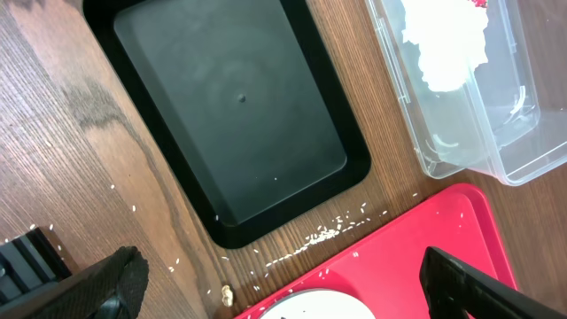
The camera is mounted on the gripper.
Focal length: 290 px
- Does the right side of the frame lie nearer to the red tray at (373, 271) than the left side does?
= yes
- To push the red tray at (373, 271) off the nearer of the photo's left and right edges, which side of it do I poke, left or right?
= left
